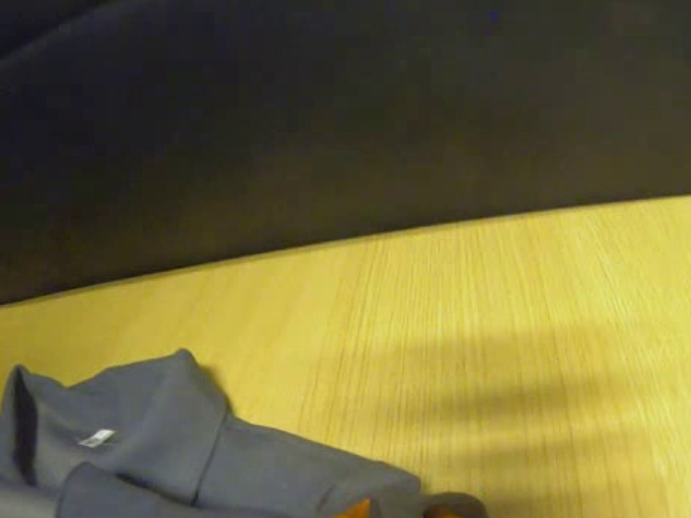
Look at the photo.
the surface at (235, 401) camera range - 255 mm
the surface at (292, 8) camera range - 221 mm
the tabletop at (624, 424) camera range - 161 mm
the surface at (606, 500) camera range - 137 mm
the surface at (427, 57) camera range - 239 mm
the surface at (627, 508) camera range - 131 mm
